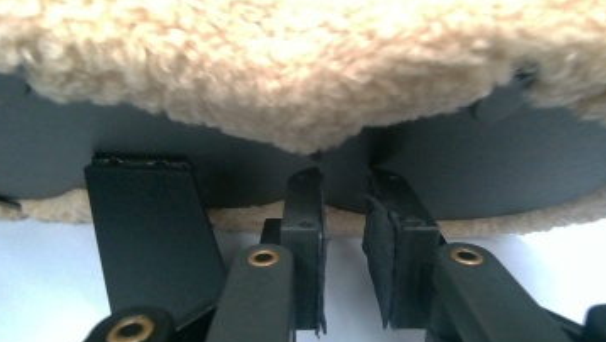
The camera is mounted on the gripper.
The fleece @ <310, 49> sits 6.6 cm from the camera.
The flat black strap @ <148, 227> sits 11.6 cm from the camera.
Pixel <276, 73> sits 6.8 cm from the camera.
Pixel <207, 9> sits 6.8 cm from the camera.
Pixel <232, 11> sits 6.8 cm from the camera.
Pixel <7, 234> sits 17.2 cm from the camera.
